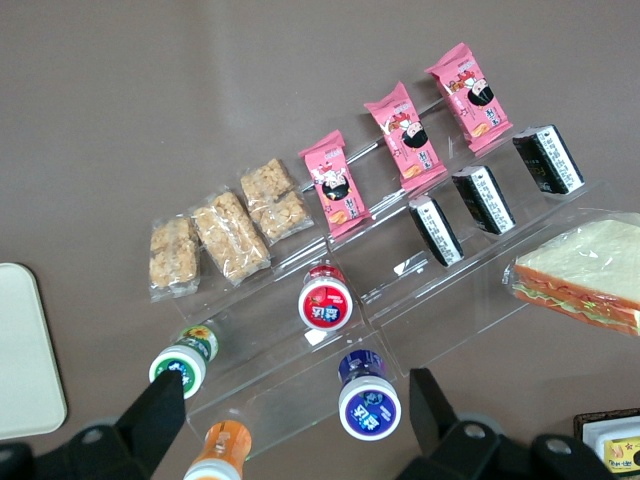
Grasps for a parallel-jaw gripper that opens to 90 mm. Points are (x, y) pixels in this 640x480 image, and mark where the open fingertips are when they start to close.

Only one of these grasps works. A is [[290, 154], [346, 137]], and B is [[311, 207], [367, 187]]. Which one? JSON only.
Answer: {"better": "B", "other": "off_balance"}

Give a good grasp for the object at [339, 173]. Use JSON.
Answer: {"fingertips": [[312, 199], [360, 179]]}

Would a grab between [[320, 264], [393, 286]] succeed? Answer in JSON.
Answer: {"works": false, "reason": "slips"}

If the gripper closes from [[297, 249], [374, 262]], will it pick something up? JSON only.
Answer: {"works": false, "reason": "misses"}

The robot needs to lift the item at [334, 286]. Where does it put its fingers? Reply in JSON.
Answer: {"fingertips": [[292, 297], [360, 298]]}

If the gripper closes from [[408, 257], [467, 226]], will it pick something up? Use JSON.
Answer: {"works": true}

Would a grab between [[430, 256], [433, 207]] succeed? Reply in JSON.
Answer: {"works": false, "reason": "too_narrow"}

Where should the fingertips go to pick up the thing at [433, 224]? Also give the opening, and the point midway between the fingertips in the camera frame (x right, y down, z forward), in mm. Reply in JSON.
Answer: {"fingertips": [[412, 243], [451, 220]], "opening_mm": 51, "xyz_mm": [123, -10, 440]}

